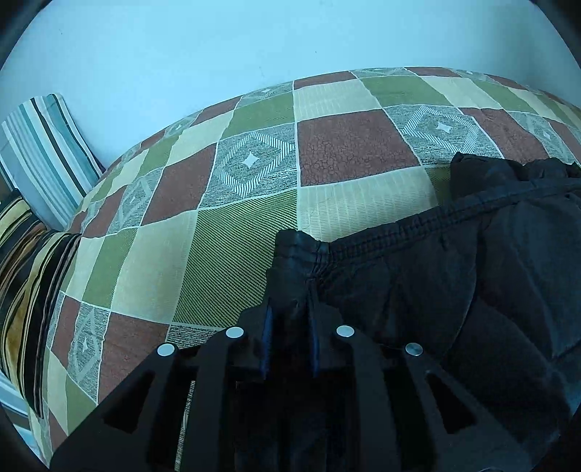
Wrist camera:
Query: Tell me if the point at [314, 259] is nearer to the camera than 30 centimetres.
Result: yes
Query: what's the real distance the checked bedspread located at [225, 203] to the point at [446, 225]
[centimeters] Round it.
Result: 17
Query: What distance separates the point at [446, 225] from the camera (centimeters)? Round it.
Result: 12
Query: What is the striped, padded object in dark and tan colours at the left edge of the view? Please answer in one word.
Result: Cushion.
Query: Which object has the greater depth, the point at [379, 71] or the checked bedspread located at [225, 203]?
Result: point at [379, 71]
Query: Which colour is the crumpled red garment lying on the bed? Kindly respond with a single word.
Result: Black.
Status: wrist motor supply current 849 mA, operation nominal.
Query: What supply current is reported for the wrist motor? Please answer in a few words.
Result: 849 mA.
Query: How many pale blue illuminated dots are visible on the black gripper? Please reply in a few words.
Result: Four pale blue dots.
